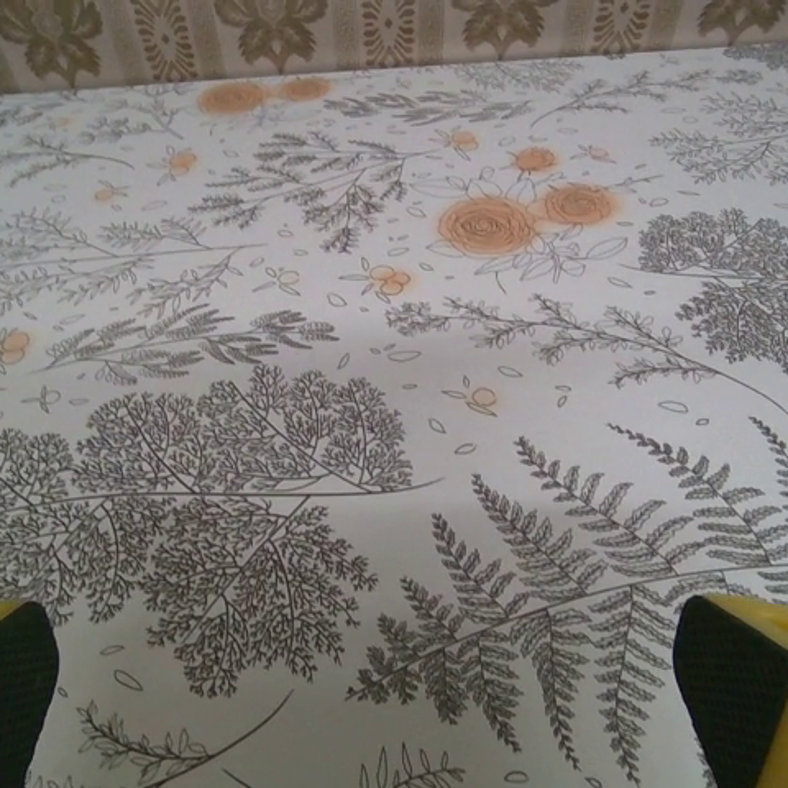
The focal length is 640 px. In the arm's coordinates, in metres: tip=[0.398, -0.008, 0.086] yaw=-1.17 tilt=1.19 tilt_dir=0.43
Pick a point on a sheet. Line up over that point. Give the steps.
Sheet: at (365, 398)
Spot straight below the gripper: (382, 752)
Error right in the picture ~ -0.002 m
Error up in the picture ~ 0.106 m
Picture right, in the arm's axes = (cos(yaw), sin(yaw)) = (cos(-1.17), sin(-1.17)) = (0.390, -0.921)
Picture up, in the arm's axes = (-sin(yaw), cos(yaw)) = (0.921, 0.390)
Move = error right * picture right + error up * picture up = -0.002 * (0.390, -0.921) + 0.106 * (0.921, 0.390) = (0.097, 0.043) m
Target = tip + move = (0.398, -0.008) + (0.097, 0.043) = (0.495, 0.035) m
Length of the move = sqrt(0.097**2 + 0.043**2) = 0.106 m
Lined up already (within 0.02 m)? 0.106 >= 0.02, so no
